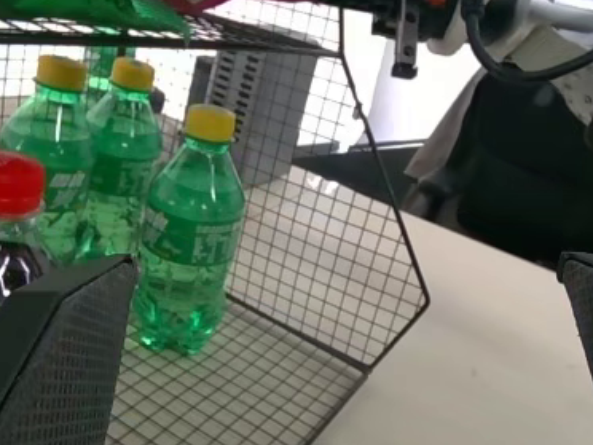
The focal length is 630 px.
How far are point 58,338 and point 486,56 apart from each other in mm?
306

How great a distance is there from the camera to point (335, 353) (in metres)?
0.451

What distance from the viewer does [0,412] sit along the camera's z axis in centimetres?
6.0

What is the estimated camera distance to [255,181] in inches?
27.78

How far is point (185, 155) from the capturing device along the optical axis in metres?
0.366

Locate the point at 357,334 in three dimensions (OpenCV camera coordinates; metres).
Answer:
(0.047, 0.088, 0.491)

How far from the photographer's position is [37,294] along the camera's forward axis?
3.09 inches

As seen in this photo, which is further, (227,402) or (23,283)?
(227,402)

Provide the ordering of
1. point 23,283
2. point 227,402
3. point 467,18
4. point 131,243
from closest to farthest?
1. point 23,283
2. point 467,18
3. point 227,402
4. point 131,243

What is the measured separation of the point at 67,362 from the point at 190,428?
0.296 m

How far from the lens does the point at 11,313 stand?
7.4cm

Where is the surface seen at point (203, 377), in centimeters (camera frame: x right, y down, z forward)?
(-6.0, 9.8, 39.6)

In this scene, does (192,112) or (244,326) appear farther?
(244,326)

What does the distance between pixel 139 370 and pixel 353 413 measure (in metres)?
0.137

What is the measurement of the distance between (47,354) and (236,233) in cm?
32.0

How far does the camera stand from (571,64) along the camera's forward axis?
0.337m

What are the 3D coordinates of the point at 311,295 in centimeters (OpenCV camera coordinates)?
(1.2, 6.1, 51.8)

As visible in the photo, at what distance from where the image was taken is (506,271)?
703mm

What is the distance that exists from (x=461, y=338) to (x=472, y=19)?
0.301 m

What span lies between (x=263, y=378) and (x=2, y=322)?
35.1 cm

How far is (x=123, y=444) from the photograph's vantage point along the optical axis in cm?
32.7

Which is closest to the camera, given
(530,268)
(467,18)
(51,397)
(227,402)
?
(51,397)

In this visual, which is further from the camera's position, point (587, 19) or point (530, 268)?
point (530, 268)
